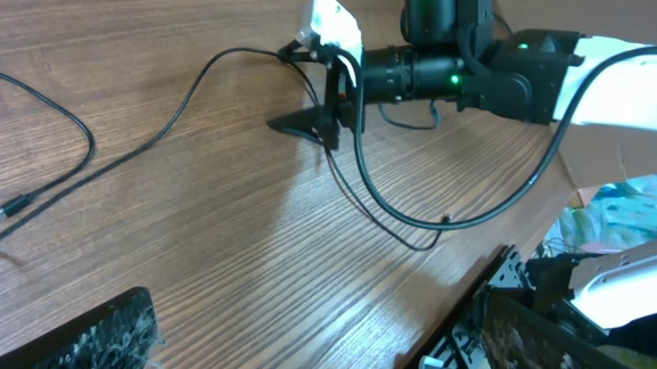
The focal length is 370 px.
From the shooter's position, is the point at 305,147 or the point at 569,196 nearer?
the point at 305,147

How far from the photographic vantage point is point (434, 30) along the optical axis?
32.0 cm

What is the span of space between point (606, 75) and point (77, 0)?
17.36 inches

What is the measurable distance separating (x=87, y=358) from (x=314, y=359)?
351 millimetres

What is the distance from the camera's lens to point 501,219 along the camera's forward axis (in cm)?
66.8

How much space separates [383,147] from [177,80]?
28.0 cm

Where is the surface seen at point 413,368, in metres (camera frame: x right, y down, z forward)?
(0.104, 0.224, 0.452)

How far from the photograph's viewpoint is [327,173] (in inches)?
17.65

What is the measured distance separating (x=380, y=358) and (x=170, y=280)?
26.3 cm

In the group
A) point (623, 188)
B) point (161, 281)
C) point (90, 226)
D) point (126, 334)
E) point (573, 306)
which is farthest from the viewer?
point (623, 188)

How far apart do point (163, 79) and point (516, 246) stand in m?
0.604

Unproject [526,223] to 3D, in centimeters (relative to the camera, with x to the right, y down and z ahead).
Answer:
(38.5, 7.6, 72.0)

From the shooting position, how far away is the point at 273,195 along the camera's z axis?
0.398 meters

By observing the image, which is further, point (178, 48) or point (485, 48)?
point (178, 48)

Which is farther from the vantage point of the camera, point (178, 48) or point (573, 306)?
point (573, 306)

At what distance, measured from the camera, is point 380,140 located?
0.518 meters

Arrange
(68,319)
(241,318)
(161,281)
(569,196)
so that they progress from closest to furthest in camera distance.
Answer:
(68,319) → (161,281) → (241,318) → (569,196)

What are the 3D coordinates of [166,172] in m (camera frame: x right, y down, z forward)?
(-0.148, -0.011, 0.336)

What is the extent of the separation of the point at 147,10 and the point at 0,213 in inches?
8.75

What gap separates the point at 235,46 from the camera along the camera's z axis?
1.339ft

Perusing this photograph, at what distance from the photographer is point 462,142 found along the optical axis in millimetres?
644

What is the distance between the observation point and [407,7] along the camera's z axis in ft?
1.063

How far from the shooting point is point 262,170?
1.301 ft
